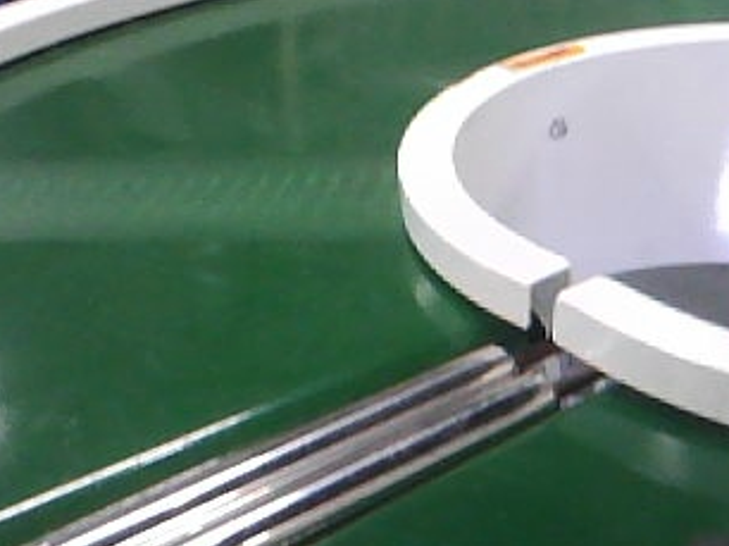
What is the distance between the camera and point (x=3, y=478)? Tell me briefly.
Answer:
617 mm, roughly.
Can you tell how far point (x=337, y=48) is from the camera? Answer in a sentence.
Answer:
It's roughly 1230 mm from the lens.
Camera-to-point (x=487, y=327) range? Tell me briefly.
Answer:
About 717 mm.
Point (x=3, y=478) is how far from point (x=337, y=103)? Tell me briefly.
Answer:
About 559 mm.
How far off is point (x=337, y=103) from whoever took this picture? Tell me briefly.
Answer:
Close to 1084 mm.
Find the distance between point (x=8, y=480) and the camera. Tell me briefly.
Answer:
Close to 615 mm.
